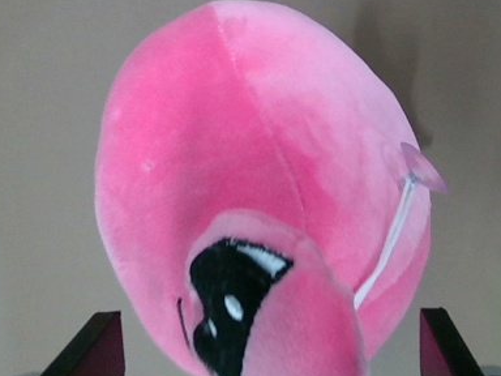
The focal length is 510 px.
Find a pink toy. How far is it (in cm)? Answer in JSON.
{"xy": [262, 206], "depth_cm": 21.4}
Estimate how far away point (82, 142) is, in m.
0.561
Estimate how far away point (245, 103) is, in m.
0.228
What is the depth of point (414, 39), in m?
0.550
